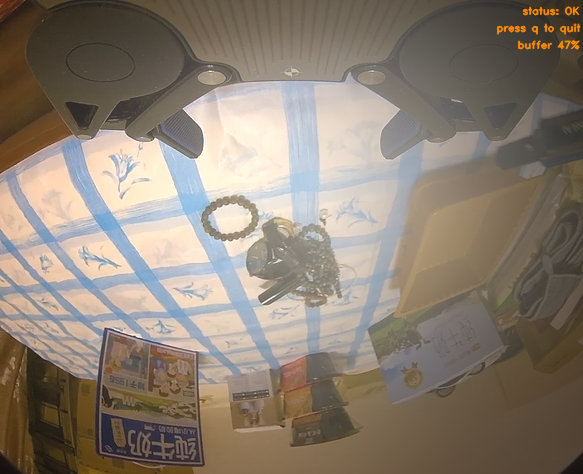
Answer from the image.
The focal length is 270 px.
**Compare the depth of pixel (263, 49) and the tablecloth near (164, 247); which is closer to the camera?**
pixel (263, 49)

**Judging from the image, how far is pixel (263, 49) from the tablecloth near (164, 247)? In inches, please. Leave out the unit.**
12.2

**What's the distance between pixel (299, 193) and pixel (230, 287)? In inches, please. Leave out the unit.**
7.6

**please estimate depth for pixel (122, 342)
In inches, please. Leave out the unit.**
17.7

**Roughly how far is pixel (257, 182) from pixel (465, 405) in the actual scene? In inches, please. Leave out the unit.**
60.7

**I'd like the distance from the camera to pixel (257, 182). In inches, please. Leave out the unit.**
10.5

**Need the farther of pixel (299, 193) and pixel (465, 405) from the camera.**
pixel (465, 405)

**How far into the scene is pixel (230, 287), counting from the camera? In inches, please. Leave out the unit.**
15.4

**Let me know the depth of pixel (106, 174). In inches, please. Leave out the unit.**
8.9

